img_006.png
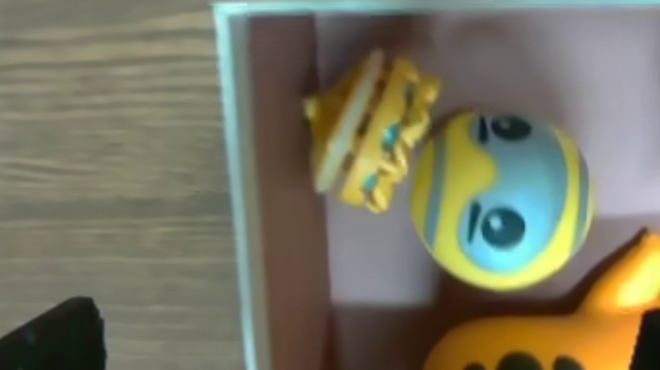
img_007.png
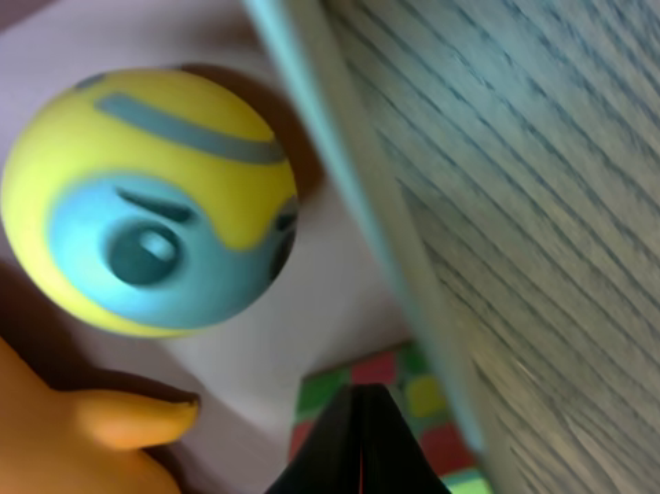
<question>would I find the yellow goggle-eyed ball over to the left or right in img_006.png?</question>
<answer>right</answer>
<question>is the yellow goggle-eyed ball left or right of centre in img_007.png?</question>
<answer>left</answer>
